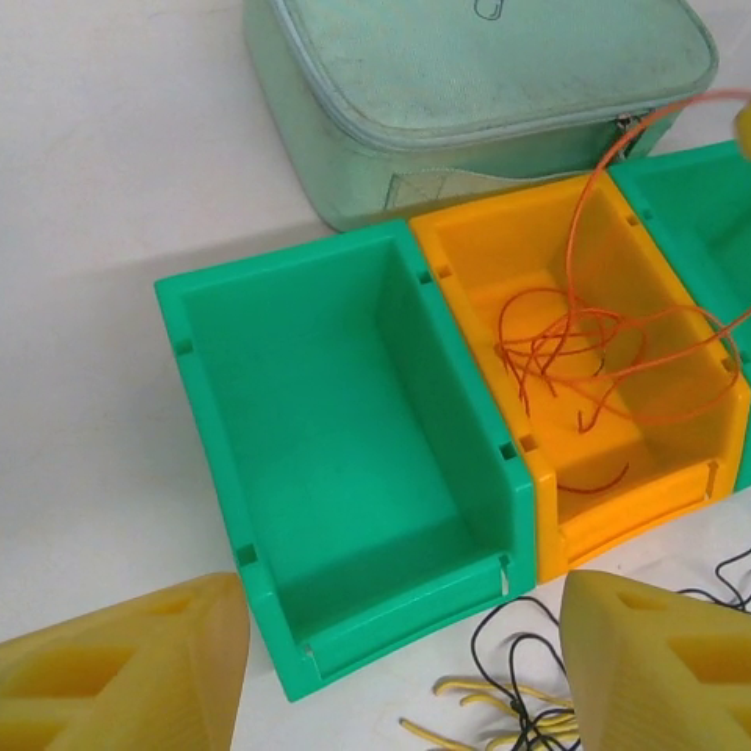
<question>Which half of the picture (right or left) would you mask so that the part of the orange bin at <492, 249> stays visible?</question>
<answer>Left</answer>
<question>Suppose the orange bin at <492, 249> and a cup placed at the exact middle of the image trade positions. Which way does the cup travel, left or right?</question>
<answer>Right</answer>
